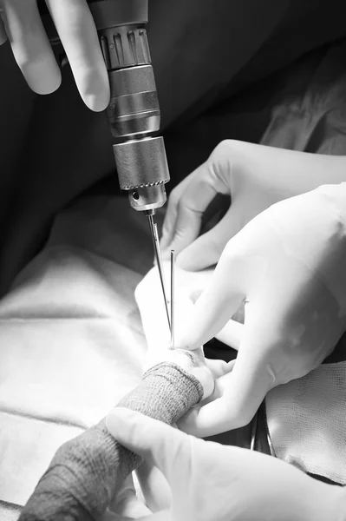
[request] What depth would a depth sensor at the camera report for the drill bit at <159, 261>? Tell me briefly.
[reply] Depth: 22 inches.
